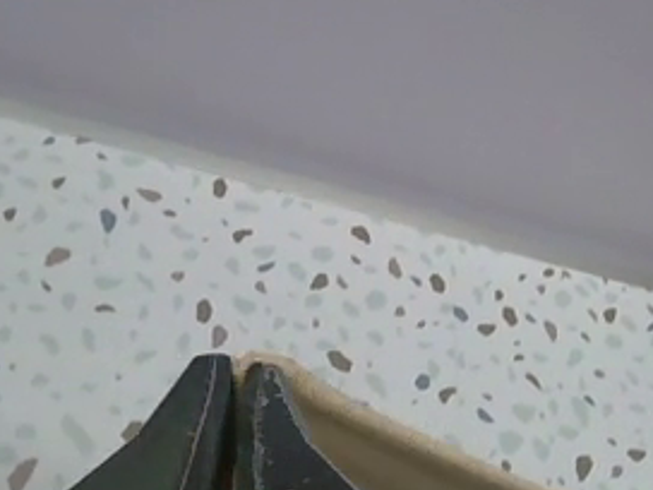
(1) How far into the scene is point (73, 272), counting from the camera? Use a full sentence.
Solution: The camera is separated from point (73, 272) by 68.3 centimetres.
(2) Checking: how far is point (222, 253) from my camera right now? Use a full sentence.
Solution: The z-distance from the camera to point (222, 253) is 74.1 centimetres.
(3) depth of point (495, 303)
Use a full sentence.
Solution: In camera coordinates, point (495, 303) has a depth of 82.2 centimetres.
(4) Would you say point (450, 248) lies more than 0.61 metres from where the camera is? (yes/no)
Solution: yes
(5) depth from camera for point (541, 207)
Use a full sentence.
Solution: The depth of point (541, 207) is 86.2 centimetres.
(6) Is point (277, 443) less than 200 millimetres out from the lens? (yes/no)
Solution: yes
